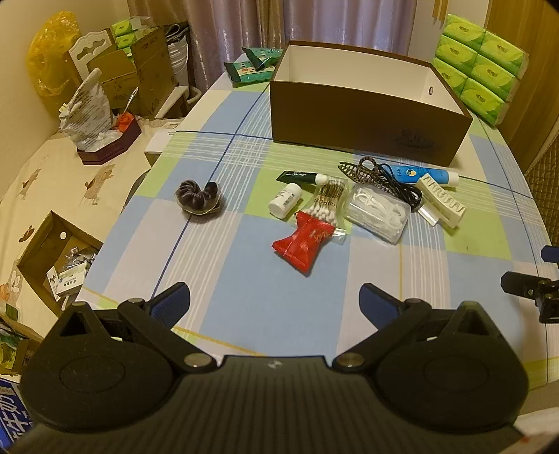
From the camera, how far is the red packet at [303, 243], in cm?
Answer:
29.8 centimeters
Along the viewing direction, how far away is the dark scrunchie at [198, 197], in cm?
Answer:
32.8 centimeters
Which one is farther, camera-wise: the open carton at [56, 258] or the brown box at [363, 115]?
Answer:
the open carton
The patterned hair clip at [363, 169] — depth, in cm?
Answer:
35.6 centimeters
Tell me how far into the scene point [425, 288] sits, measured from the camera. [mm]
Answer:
283 millimeters
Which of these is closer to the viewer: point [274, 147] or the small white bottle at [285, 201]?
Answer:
the small white bottle at [285, 201]
